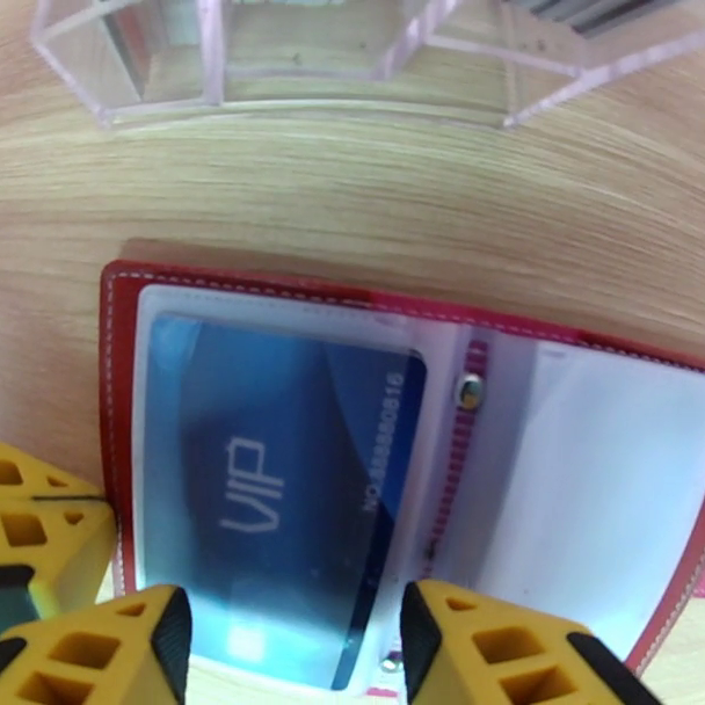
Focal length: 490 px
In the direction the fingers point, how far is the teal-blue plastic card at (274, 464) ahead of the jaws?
0.016 meters
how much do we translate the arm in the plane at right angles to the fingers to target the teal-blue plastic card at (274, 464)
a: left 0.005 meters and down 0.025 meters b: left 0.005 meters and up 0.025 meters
b
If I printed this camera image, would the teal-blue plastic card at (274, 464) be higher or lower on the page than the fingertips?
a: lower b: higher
b
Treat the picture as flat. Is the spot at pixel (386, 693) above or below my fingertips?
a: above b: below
b
